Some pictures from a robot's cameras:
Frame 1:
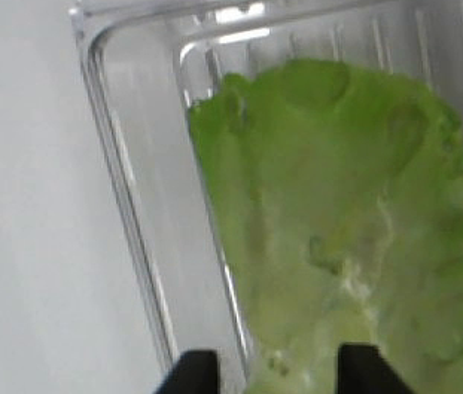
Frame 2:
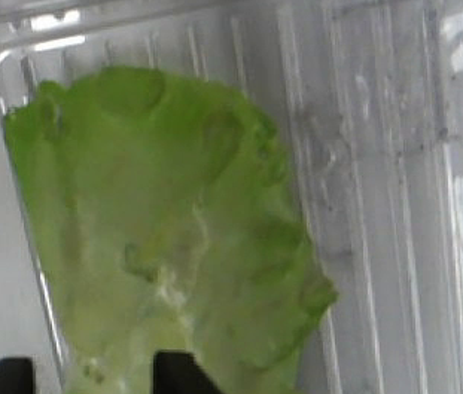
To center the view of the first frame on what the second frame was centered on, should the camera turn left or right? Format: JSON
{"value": "right"}
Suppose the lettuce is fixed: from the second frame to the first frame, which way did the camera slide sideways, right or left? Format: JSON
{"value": "left"}
